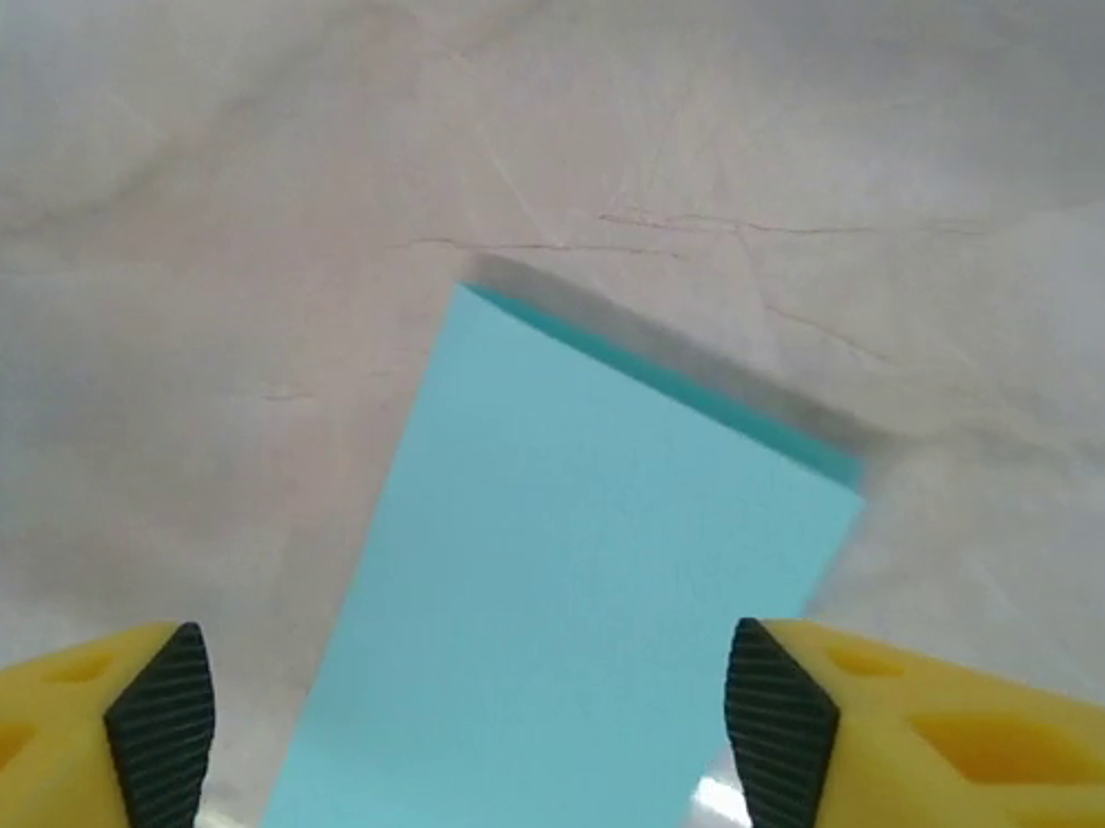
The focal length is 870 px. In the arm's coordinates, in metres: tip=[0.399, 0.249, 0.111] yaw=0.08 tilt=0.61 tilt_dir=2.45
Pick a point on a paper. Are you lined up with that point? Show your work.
Paper: pixel (576, 539)
Going straight down, the gripper lands at: (686, 476)
Gap right in the picture ≈ -0.024 m
Gap up in the picture ≈ -0.016 m
Picture right, in the arm's axes = (cos(yaw), sin(yaw)) = (cos(0.08), sin(0.08)) = (0.997, 0.080)
Picture up, in the arm's axes = (-sin(yaw), cos(yaw)) = (-0.080, 0.997)
Move = gap right × picture right + gap up × picture up = -0.024 × (0.997, 0.080) + (-0.016) × (-0.080, 0.997) = (-0.023, -0.018) m
Goal = tip + move = (0.399, 0.249) + (-0.023, -0.018) = (0.376, 0.231) m
Length of the move = √((-0.023)² + (-0.018)²) = 0.029 m
Lined up (within 0.02 m)? 0.029 ≥ 0.02, so no
